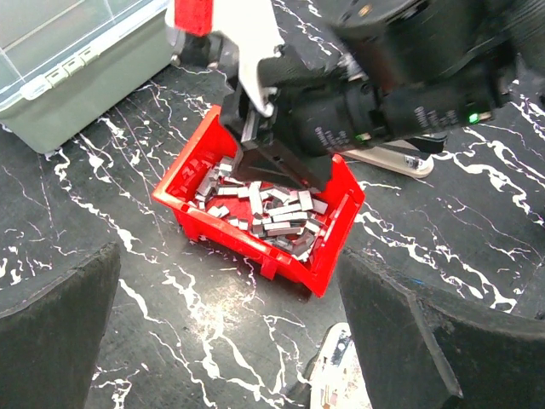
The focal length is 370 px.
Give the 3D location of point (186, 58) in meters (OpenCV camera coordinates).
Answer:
(-0.043, -0.072, 0.179)

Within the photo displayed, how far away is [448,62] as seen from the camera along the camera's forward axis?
16.0 centimetres

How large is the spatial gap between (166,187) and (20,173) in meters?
0.221

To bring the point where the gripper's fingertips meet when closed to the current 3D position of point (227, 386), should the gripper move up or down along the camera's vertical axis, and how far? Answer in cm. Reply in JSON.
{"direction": "down", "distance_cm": 15.1}

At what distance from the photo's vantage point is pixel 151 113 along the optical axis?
0.461m

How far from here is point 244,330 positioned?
1.183 feet

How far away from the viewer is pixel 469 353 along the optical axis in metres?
0.071

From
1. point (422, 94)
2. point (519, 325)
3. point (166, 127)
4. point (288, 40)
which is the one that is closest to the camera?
point (519, 325)

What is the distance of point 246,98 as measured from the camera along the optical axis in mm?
217

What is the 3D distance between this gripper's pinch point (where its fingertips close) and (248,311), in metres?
0.238

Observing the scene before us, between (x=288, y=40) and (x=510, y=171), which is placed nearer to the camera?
(x=510, y=171)

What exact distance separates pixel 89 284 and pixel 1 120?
1.070 ft

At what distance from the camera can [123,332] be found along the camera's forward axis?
34.8cm

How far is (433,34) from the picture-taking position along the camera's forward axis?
0.147 meters

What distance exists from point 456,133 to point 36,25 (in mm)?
477

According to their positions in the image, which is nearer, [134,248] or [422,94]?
[422,94]

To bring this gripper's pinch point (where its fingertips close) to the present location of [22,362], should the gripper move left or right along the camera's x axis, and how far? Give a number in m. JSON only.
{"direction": "left", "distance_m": 0.037}

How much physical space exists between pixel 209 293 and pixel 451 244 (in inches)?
10.46

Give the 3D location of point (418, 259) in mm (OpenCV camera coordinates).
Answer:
(153, 58, 407)

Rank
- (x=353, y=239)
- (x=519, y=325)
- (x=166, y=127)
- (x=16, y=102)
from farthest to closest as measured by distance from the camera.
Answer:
(x=166, y=127) > (x=353, y=239) > (x=16, y=102) > (x=519, y=325)

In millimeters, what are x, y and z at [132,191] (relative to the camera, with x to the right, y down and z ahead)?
(-163, -15, 413)

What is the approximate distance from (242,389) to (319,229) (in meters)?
0.178

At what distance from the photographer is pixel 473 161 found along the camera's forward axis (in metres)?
0.465

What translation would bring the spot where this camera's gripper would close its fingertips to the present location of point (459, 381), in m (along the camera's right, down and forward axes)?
(0.054, 0.015, -0.074)

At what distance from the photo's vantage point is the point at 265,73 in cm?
19.5

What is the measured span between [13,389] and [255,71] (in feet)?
0.552

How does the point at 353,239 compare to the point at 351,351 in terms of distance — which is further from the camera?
the point at 353,239
